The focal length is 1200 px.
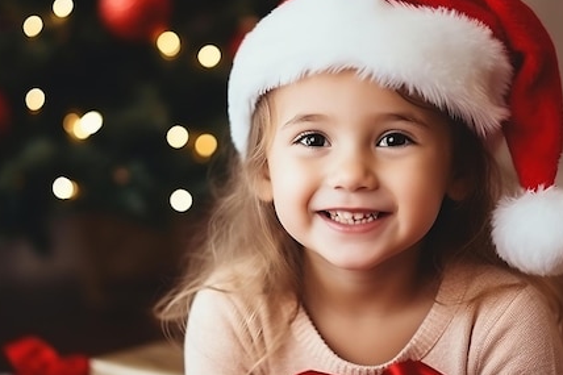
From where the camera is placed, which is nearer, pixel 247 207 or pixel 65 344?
pixel 247 207

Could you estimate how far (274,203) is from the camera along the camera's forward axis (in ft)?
4.66

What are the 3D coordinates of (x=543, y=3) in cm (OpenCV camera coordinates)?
(71, -50, 325)

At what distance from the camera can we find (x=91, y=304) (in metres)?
2.79

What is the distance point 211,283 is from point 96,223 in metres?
1.33

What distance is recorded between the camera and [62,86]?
237 centimetres

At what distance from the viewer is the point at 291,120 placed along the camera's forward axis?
1310 millimetres

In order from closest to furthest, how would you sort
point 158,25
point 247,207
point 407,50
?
point 407,50 < point 247,207 < point 158,25

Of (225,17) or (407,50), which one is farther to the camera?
(225,17)

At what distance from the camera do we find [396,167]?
127 centimetres

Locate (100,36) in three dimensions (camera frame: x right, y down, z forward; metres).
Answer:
(-0.34, -0.29, 2.30)

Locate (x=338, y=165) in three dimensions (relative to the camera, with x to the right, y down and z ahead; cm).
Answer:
(6, -2, 127)

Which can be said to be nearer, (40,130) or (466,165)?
(466,165)

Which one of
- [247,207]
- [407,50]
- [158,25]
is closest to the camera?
[407,50]

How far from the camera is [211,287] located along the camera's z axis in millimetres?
1450

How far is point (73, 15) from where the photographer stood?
2.30m

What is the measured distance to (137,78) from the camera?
237 cm

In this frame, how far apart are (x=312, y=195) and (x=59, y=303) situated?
5.25 ft

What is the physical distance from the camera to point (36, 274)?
9.96 ft

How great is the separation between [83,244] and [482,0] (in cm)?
164

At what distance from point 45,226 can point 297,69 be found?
1.21 metres

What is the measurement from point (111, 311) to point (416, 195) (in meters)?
1.57

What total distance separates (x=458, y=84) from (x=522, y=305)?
0.27 meters
